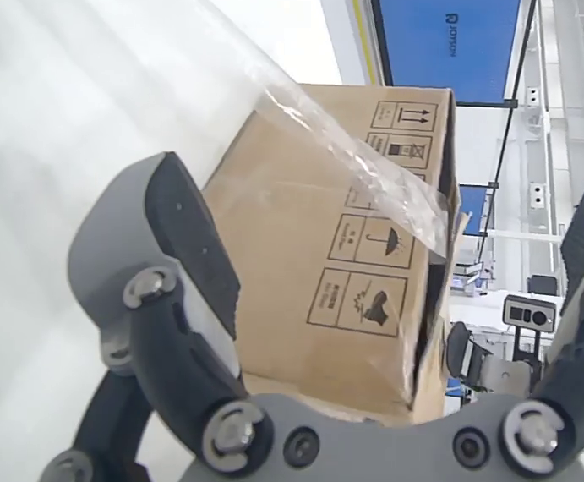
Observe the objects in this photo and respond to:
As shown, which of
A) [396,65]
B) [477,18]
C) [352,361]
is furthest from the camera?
[396,65]

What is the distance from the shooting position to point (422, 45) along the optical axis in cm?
258.4

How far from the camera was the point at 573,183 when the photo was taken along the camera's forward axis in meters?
7.463

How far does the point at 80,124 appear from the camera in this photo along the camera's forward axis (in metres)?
0.210

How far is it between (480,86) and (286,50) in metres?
2.950

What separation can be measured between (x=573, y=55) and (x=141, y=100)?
1069.2 cm

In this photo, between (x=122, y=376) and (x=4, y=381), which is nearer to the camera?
(x=122, y=376)

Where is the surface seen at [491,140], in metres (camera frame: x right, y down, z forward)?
(1.787, -0.878, 3.323)

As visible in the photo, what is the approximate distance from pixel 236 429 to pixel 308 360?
17.9 cm

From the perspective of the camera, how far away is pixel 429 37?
2.507 metres

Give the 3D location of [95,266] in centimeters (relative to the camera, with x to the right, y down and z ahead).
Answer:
(-3.9, 0.5, 9.3)

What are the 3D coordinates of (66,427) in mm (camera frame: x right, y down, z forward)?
(-109, 90, 240)

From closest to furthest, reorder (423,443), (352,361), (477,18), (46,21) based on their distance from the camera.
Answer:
(423,443) → (46,21) → (352,361) → (477,18)

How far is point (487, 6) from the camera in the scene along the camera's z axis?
212.8cm

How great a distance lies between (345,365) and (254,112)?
0.220 m

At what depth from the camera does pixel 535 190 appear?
756.7cm

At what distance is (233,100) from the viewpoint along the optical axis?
323 millimetres

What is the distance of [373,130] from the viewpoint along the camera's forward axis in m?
0.292

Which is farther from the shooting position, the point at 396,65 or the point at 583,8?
the point at 583,8

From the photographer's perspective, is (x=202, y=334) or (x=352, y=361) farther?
(x=352, y=361)

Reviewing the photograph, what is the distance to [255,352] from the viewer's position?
0.851 feet

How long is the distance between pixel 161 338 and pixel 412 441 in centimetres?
4.6

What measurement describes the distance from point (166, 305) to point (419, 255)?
174mm
